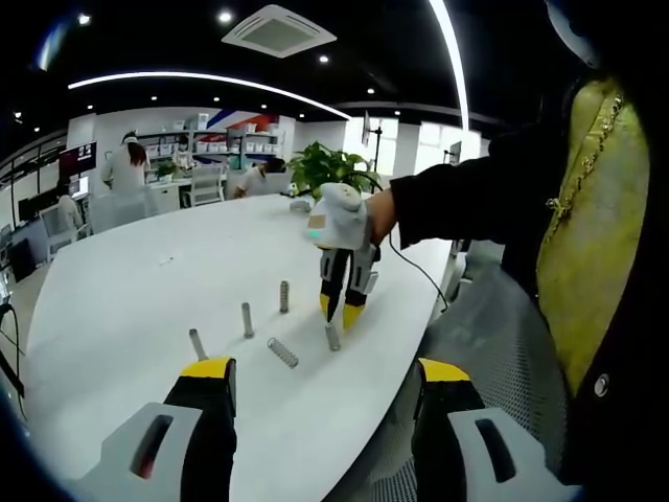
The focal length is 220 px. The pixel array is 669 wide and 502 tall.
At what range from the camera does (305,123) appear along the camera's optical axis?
6186mm

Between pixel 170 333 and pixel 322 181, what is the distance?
2.458ft

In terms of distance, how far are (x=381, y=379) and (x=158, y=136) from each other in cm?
590.7

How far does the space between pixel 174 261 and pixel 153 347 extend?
308 millimetres

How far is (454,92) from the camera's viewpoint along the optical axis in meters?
2.837

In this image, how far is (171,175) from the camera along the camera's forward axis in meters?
2.658

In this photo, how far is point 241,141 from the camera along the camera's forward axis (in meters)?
3.772

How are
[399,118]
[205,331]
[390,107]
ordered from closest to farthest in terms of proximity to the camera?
[205,331], [390,107], [399,118]

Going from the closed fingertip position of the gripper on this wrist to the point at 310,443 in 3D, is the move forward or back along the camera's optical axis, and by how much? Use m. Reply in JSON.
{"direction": "forward", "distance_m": 0.056}

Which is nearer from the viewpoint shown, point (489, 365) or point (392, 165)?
point (489, 365)

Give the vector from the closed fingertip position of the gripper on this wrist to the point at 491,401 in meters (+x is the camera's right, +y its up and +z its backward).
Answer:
(0.144, -0.070, -0.013)

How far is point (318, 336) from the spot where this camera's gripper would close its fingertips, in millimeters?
223

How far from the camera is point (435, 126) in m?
4.343

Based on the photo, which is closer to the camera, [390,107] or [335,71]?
[335,71]

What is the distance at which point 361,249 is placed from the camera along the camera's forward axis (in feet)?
0.945

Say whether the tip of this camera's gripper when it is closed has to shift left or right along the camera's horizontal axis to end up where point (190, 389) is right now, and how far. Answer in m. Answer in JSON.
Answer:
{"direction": "left", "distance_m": 0.061}

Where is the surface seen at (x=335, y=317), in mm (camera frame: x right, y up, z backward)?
(10, -100, -376)

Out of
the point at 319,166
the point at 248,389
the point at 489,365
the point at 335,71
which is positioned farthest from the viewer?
the point at 335,71

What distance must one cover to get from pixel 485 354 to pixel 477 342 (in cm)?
2.9

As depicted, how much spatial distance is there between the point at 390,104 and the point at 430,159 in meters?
1.686

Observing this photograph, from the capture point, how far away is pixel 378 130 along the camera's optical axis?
2103 millimetres

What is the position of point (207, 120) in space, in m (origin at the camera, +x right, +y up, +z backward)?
(-3.056, 3.485, -4.117)

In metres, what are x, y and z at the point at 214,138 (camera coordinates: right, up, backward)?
(-2.834, 2.999, -4.344)

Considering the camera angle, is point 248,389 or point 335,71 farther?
point 335,71

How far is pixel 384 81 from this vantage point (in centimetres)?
323.1

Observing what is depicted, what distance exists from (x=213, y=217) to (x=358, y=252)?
0.832m

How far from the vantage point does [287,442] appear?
16.9cm
